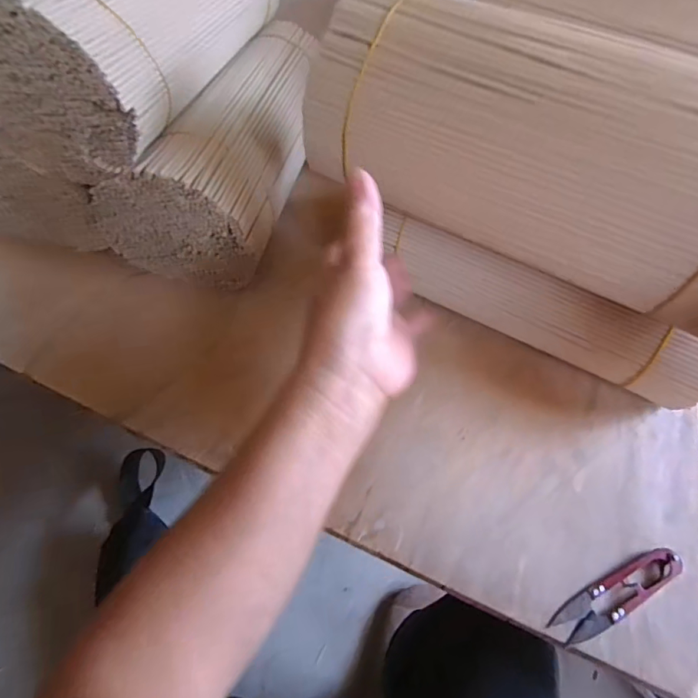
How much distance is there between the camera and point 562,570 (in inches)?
12.53

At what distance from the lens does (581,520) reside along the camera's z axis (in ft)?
1.12

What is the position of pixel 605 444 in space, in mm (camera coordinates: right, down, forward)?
(213, 80, 381)

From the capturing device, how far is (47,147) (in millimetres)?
361

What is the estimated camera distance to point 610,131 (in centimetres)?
24.9

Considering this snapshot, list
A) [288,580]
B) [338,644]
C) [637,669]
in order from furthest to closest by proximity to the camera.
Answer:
1. [338,644]
2. [637,669]
3. [288,580]

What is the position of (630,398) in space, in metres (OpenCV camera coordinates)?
(0.246, 0.043, 0.402)

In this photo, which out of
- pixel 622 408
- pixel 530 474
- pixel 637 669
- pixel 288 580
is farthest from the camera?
pixel 622 408

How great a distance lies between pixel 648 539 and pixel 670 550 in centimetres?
1.5

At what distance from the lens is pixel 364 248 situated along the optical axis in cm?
24.8

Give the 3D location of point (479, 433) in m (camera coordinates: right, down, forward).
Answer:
(0.108, 0.069, 0.378)

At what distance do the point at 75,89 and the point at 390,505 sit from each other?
0.37 metres

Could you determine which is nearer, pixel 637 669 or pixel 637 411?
pixel 637 669

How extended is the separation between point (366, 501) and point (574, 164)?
25.7 centimetres

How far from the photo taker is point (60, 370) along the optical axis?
0.40 m

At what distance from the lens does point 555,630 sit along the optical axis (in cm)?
29.7

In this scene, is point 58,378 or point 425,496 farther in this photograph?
point 58,378

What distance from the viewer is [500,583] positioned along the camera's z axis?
0.31 meters

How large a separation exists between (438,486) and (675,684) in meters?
0.18

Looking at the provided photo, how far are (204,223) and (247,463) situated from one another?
0.23 m

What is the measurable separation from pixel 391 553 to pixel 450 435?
10.5 cm

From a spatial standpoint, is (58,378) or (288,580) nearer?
(288,580)

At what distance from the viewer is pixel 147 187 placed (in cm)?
36.1
